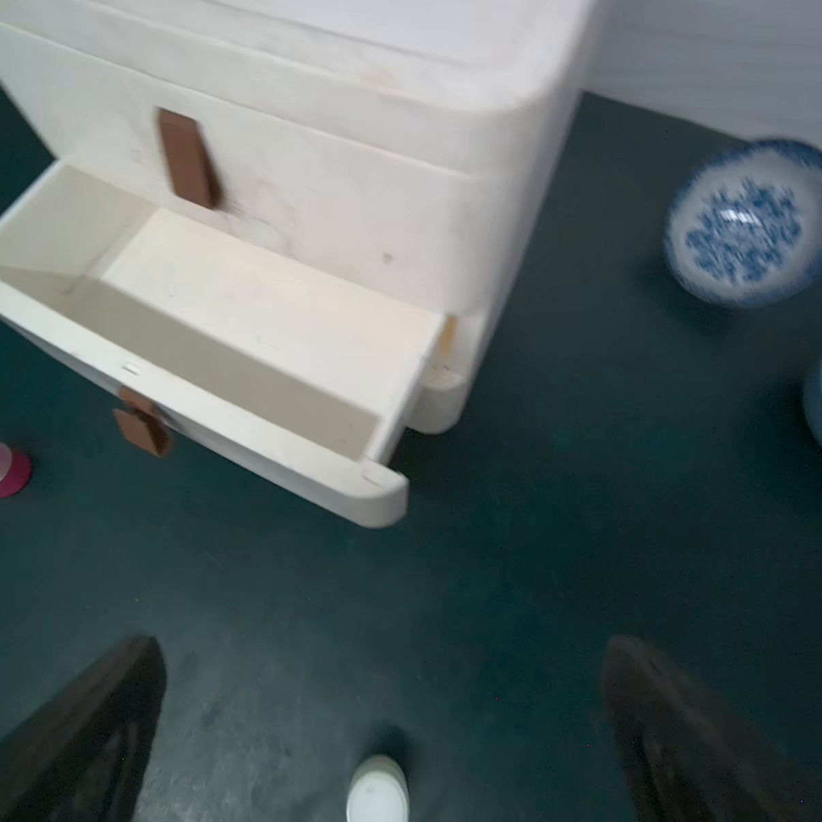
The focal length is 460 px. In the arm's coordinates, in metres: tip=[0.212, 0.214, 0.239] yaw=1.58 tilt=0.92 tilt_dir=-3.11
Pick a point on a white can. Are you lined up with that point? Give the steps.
White can: pixel (377, 790)
Spot straight below the gripper: (378, 655)
Gap right in the image ≈ -0.001 m
Gap up in the image ≈ -0.061 m
Image right, in the arm's axes = (cos(yaw), sin(yaw)) = (cos(1.58), sin(1.58)) = (-0.009, 1.000)
Image up, in the arm's axes = (-sin(yaw), cos(yaw)) = (-1.000, -0.009)
Move = gap right × image right + gap up × image up = -0.001 × (-0.009, 1.000) + (-0.061) × (-1.000, -0.009) = (0.061, 0.000) m
Goal = tip + move = (0.212, 0.214) + (0.061, 0.000) = (0.273, 0.214) m
Distance to move = √(0.061² + 0.000²) = 0.061 m
Lined up (within 0.02 m)? 0.061 ≥ 0.02, so no
